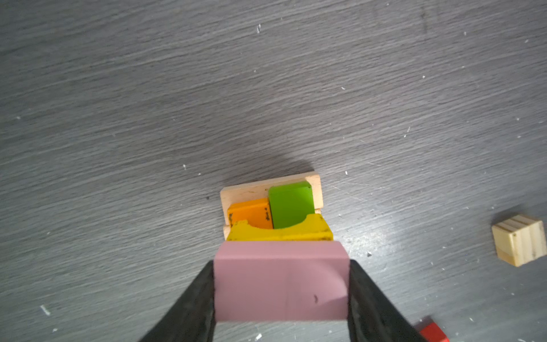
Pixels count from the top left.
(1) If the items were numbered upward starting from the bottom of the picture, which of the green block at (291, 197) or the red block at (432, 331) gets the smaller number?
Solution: the red block
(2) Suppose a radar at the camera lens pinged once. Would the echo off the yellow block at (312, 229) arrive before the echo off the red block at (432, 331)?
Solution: yes
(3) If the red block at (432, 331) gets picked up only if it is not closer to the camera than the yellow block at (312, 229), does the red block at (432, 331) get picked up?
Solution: yes
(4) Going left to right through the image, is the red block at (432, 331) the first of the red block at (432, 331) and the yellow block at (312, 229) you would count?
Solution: no
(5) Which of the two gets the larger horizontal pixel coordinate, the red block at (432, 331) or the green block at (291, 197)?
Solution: the red block
